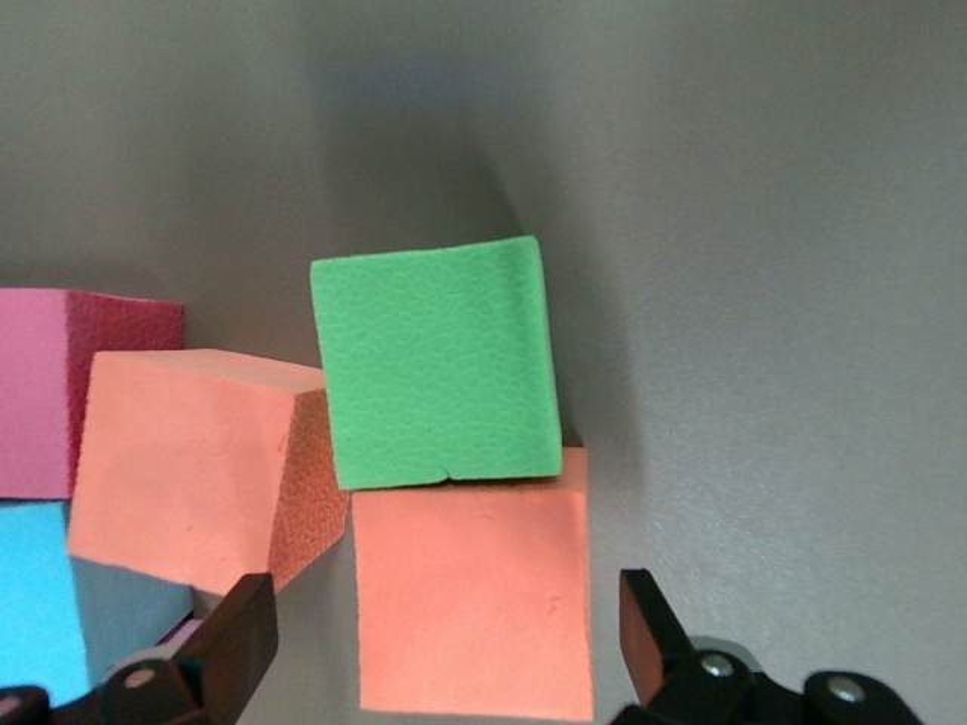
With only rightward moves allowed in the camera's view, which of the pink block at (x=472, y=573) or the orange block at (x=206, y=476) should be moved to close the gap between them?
the orange block
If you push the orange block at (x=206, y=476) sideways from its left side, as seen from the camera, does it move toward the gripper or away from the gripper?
toward the gripper
